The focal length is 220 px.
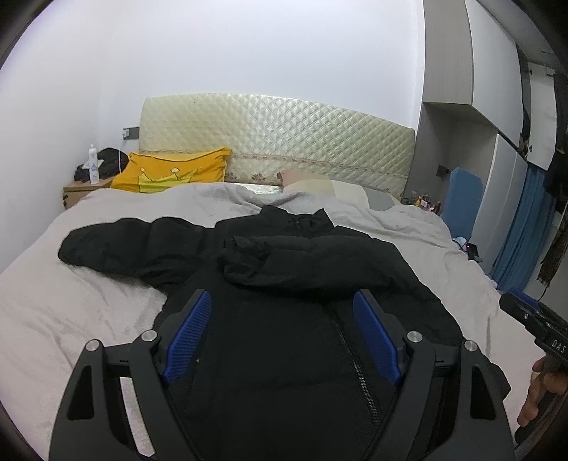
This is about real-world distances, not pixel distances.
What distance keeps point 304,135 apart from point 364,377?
3.760ft

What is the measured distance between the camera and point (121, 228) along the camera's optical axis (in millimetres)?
402

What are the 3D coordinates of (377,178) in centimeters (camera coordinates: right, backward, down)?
(58.8, -122.9, -34.0)

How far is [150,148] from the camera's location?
1.039 metres

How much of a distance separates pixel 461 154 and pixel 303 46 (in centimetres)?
128.0

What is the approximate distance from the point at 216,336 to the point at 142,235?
29.4cm

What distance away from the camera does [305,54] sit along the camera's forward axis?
0.953 m

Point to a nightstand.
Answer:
(80,192)

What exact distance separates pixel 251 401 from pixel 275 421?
1.38 inches

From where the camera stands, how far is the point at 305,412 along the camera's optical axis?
0.165 metres

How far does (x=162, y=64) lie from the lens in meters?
0.883

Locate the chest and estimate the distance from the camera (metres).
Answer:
[302, 262], 0.381 metres

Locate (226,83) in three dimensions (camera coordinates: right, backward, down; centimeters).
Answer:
(-31.6, -100.3, -85.9)

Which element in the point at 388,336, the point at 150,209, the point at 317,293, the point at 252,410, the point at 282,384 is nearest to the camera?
the point at 388,336

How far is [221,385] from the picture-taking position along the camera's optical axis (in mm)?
190

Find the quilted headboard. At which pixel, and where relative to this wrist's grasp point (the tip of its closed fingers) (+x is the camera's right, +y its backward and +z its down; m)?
(277, 142), offset (-0.025, -0.987, -0.533)

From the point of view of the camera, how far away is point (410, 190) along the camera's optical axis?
51.65 inches

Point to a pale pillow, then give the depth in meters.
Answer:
(320, 184), 0.968 meters

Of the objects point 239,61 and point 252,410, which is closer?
point 252,410

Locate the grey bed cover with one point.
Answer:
(89, 312)

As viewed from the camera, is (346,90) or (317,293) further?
(346,90)

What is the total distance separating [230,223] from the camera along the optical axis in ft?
1.768

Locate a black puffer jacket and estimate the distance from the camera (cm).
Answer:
[284, 337], 27.3 cm
